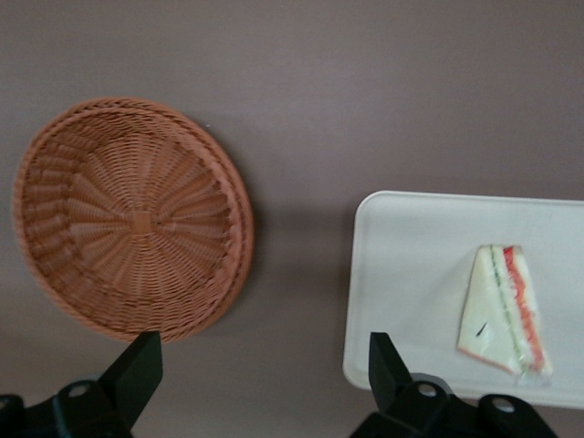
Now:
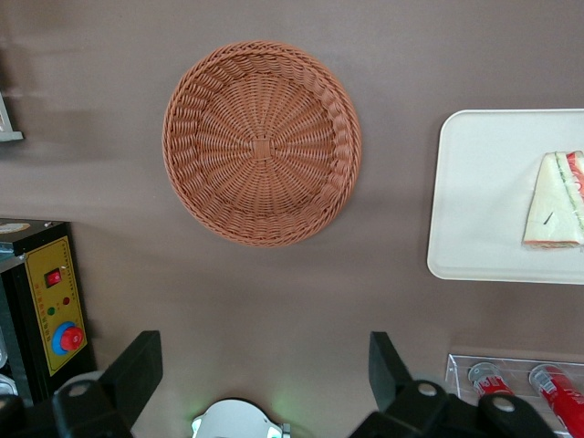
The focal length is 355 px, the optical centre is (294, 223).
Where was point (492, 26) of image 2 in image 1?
[413, 97]
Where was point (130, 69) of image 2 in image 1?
out of view
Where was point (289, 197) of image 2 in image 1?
[178, 280]
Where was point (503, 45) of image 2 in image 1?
[427, 118]
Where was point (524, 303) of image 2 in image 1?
hidden
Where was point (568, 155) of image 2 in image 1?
[505, 250]
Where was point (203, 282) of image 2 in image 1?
[78, 373]
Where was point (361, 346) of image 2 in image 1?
out of view
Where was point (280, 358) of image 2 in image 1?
out of view
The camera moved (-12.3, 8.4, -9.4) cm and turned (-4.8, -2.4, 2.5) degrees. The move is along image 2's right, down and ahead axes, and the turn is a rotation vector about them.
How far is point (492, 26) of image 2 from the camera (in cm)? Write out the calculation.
Match in image 1: (413, 97)
Lens distortion: small
Corrected for the turn = (413, 97) rotated by (4.8, 2.4, -2.5) degrees = (428, 54)
Parallax in x = 428 - 492 = -64 px
Pixels from centre = 428 - 294 = 134 px
Depth = (focal length * move right - pixels from centre * move ahead) / parallax = (355 * (-12.3) - 134 * (-9.4)) / (-64) = (-4366.5 - (-1259.6)) / (-64) = -3106.9 / (-64) = 48.5 cm
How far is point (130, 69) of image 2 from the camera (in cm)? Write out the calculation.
Match in image 1: out of view, so can't triangulate
Depth ~ 55.3 cm
